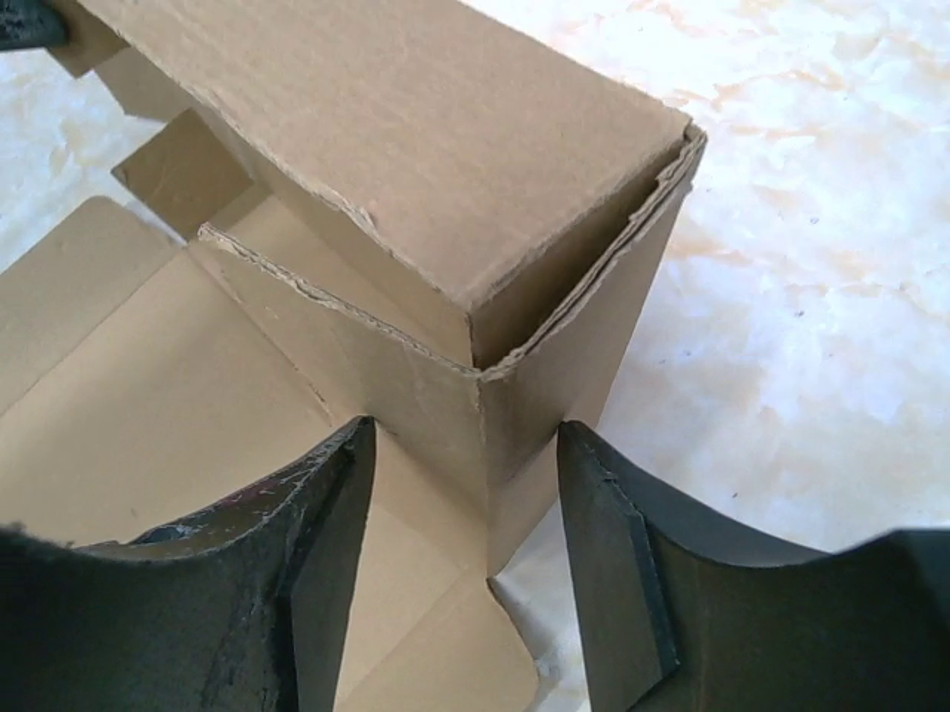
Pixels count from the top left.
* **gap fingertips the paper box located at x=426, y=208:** 6.6 centimetres.
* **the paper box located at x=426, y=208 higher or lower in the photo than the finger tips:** Higher.
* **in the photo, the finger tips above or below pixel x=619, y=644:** Above.
